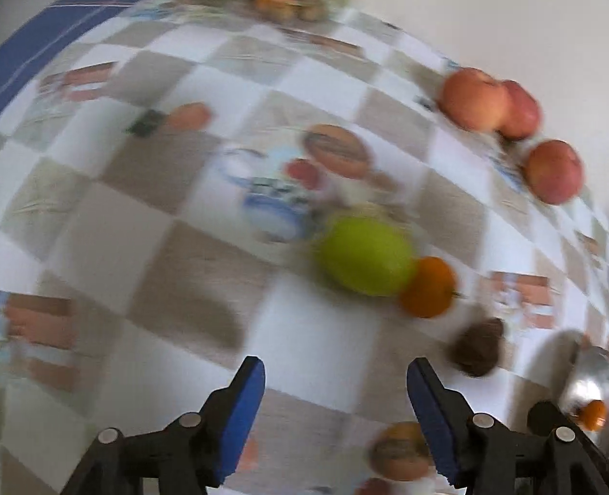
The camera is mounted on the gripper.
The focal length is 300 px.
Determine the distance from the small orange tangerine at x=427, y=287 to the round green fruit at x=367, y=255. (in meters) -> 0.039 m.
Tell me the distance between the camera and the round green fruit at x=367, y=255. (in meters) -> 0.141 m.
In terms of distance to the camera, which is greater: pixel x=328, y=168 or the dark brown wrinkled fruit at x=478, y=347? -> Pixel x=328, y=168.
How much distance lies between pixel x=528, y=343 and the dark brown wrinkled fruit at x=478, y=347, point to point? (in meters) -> 0.097 m.
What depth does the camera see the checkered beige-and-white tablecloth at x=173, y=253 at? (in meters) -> 0.147 m.
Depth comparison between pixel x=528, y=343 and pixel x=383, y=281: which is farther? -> Pixel x=528, y=343.
